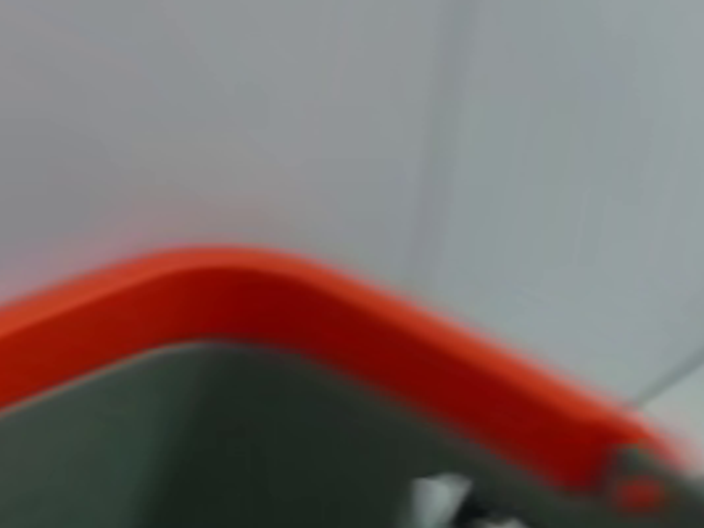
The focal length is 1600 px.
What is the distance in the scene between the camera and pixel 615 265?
0.615 metres

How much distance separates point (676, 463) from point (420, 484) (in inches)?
2.87

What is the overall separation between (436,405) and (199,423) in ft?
0.220

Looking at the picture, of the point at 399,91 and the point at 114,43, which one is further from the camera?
the point at 399,91

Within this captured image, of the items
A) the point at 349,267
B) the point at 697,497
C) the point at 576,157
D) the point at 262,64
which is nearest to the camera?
the point at 697,497

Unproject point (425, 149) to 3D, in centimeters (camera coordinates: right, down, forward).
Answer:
(2.2, -3.4, 48.0)

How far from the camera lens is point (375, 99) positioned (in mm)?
449

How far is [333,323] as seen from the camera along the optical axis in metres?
0.396

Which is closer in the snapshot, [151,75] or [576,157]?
[151,75]

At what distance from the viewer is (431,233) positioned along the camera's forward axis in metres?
0.503

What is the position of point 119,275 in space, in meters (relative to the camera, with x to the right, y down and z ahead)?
(-0.056, 0.003, 0.387)

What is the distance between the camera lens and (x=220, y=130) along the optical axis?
1.325 ft

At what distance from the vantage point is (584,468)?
1.210 ft

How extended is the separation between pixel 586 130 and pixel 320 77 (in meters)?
0.151

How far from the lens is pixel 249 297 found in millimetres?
399

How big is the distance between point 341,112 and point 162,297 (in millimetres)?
81

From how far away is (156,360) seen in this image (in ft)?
1.312

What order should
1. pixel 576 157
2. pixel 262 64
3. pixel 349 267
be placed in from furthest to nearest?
pixel 576 157
pixel 349 267
pixel 262 64

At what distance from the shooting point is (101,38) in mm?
359

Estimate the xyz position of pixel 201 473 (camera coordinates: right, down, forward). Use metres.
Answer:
(-0.040, 0.056, 0.426)

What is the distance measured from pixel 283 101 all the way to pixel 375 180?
0.057 meters

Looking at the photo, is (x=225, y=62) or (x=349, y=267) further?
(x=349, y=267)

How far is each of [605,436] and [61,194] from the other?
0.446ft
